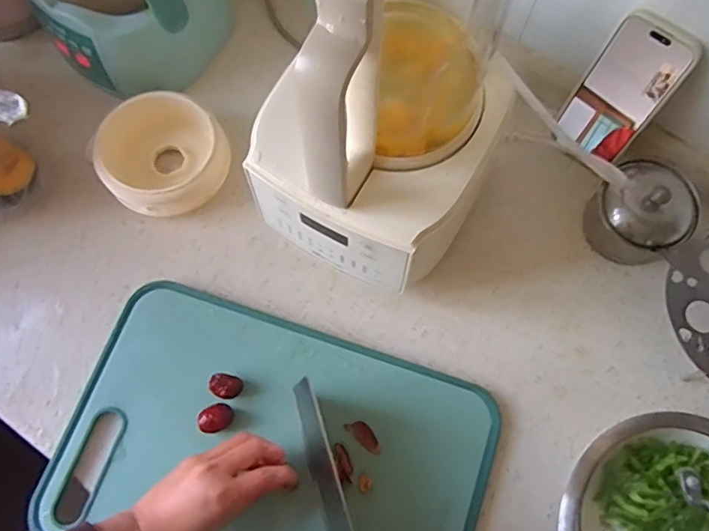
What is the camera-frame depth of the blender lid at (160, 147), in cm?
55.9
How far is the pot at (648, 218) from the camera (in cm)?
54.4
